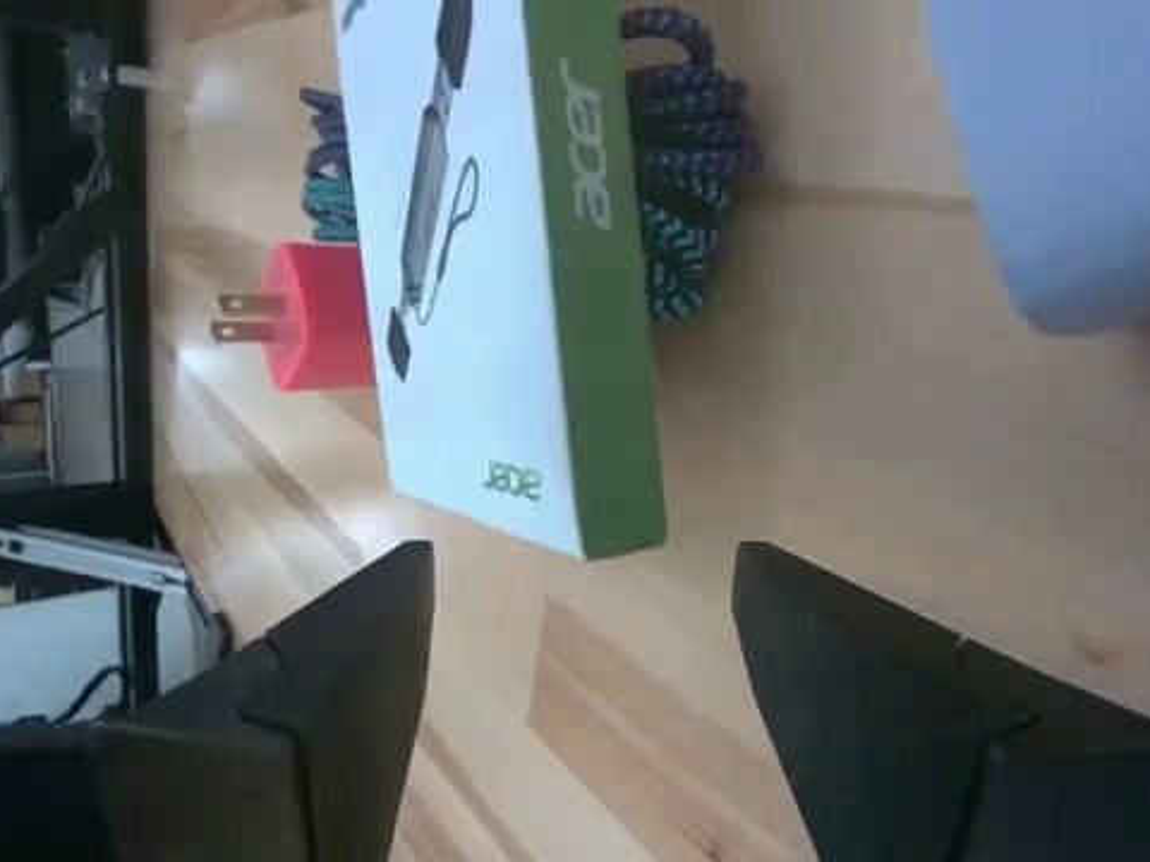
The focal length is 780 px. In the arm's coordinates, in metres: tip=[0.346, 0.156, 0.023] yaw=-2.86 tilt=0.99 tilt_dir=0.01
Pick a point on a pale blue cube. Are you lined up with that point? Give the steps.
Pale blue cube: at (1120, 147)
Going straight down, the gripper lands at: (598, 565)
Error right in the image ≈ 0.055 m
Error up in the image ≈ 0.049 m
Image right, in the arm's axes = (cos(yaw), sin(yaw)) = (cos(-2.86), sin(-2.86)) = (-0.961, -0.278)
Image up, in the arm's axes = (-sin(yaw), cos(yaw)) = (0.278, -0.961)
Move = error right × image right + error up × image up = 0.055 × (-0.961, -0.278) + 0.049 × (0.278, -0.961) = (-0.039, -0.062) m
Target = tip + move = (0.346, 0.156) + (-0.039, -0.062) = (0.307, 0.094) m
Distance to move = √((-0.039)² + (-0.062)²) = 0.073 m
Lined up (within 0.02 m)? 0.073 ≥ 0.02, so no
